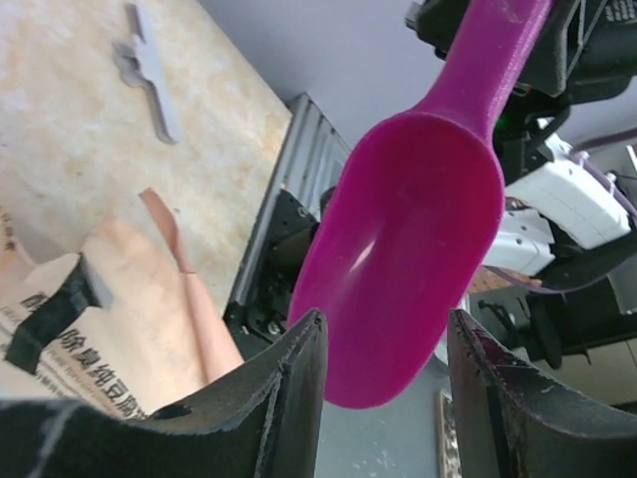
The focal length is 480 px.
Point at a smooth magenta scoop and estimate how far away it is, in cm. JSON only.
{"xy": [407, 233], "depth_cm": 16.3}
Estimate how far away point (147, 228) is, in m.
0.412
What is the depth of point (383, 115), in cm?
75.9
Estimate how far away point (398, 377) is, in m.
0.177
